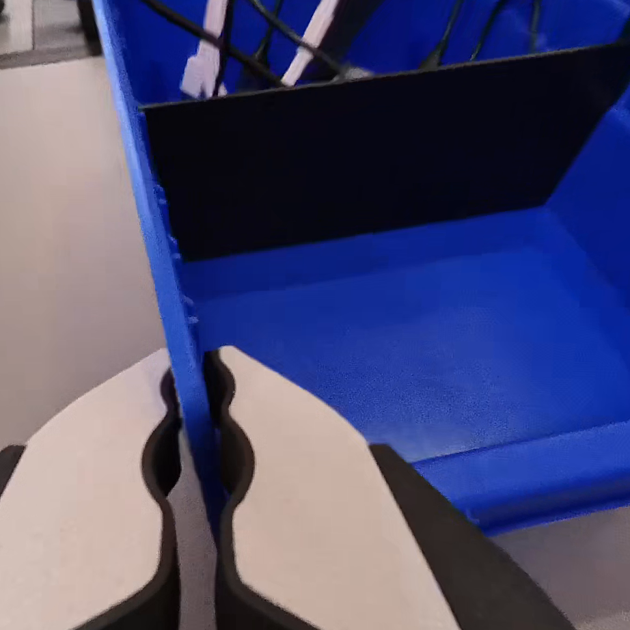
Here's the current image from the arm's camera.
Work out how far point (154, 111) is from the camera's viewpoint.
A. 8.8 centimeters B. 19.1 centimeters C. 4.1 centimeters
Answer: B
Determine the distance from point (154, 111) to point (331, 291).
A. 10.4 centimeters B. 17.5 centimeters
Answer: A
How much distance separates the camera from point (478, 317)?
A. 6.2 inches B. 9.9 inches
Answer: B
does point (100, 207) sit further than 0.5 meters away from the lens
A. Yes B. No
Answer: B
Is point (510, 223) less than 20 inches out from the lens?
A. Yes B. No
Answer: A
